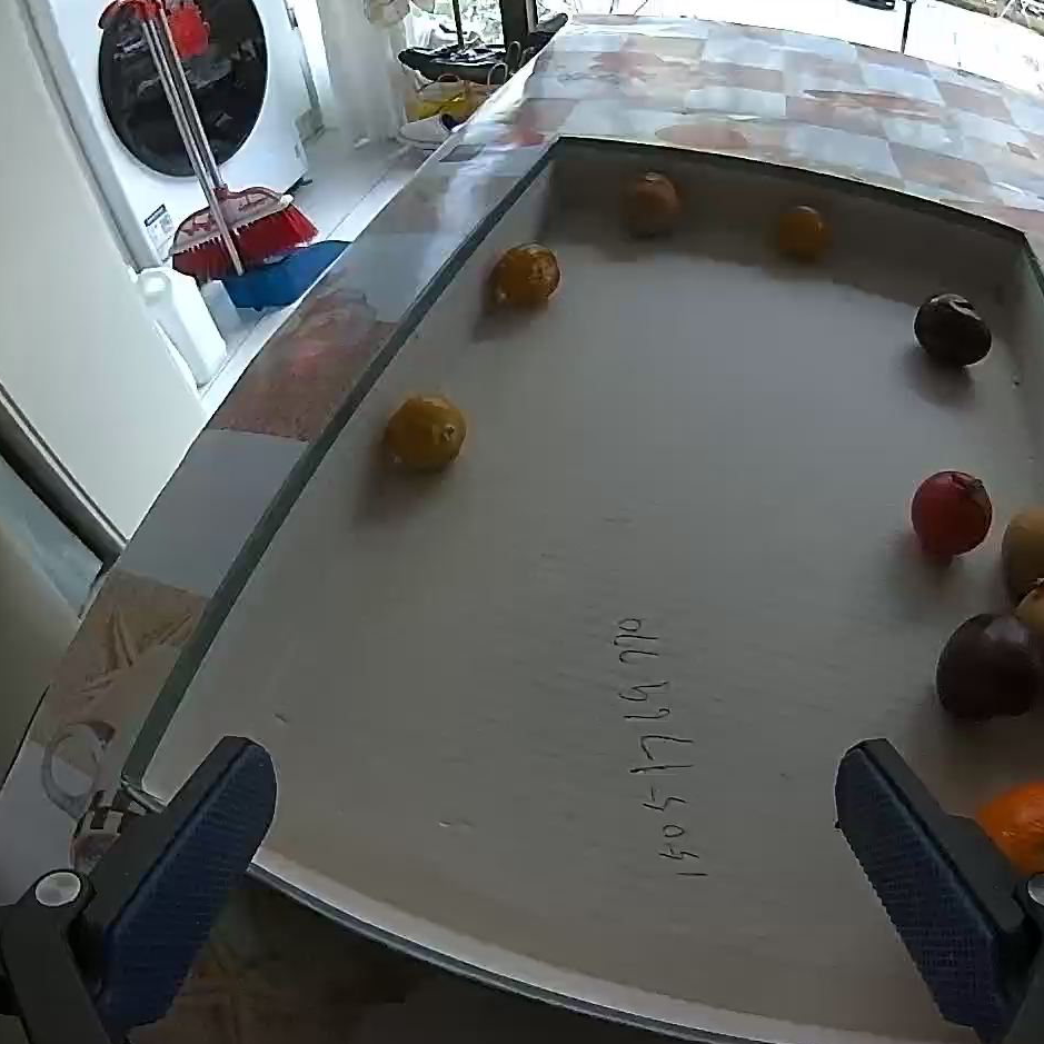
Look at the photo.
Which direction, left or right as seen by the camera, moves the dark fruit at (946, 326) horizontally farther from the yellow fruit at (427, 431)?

right

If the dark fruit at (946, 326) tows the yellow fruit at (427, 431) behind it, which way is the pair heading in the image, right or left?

right

